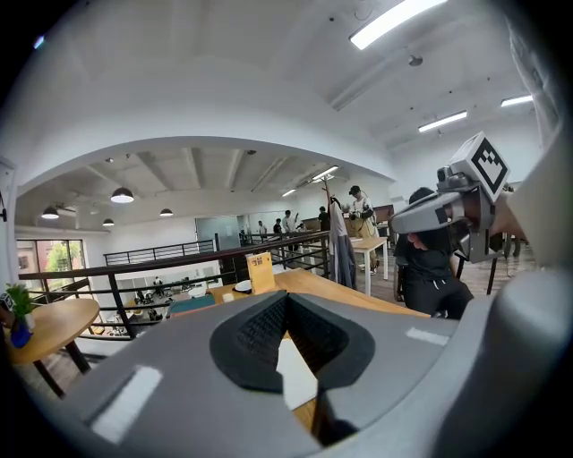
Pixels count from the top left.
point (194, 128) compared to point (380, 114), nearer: Point (194, 128)
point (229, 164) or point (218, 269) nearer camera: Point (229, 164)
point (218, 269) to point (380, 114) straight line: 701 cm
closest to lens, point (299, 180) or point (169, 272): Point (169, 272)
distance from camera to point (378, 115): 232 cm
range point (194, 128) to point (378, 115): 383 cm
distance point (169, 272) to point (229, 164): 439 cm
